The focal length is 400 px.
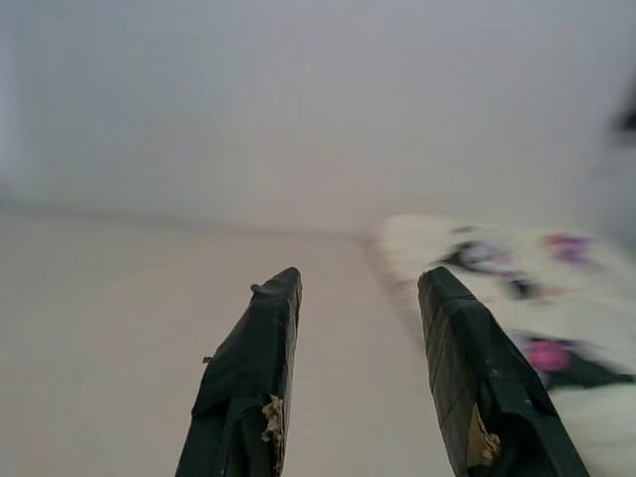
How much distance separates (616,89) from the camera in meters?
0.88

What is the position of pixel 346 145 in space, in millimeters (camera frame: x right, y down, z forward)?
(68, -195, 878)

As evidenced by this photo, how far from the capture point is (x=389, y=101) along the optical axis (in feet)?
2.78

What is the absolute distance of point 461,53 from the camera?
0.82m

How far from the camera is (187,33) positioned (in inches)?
30.80

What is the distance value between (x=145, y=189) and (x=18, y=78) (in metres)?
0.31

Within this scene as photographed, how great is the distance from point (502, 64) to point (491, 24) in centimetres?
8.2

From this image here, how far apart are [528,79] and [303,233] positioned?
1.930 ft

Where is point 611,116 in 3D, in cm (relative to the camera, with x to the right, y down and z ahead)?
(67.0, -26.7, 90.3)

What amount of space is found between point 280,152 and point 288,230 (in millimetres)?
183

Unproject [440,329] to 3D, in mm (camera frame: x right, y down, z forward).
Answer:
(27, 20, 85)

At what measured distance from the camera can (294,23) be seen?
78.4 cm

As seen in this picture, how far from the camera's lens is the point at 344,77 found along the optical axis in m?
0.82

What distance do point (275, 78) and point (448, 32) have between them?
0.36 m

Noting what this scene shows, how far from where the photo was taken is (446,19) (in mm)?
797

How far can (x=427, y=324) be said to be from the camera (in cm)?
9.9

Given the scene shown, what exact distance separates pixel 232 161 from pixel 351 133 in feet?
0.87

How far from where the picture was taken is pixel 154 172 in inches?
34.55
